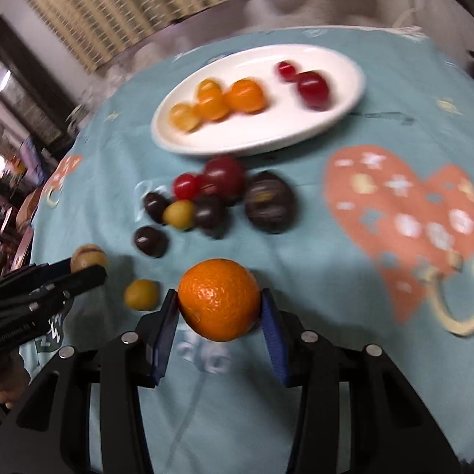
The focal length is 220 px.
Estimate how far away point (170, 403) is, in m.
0.131
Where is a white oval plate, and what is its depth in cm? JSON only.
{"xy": [287, 122], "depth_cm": 19.5}
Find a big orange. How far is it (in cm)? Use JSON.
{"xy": [218, 292], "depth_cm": 10.3}
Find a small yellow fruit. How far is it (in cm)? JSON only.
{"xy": [141, 295], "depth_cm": 16.2}
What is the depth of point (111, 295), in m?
0.198
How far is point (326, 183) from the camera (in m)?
0.156
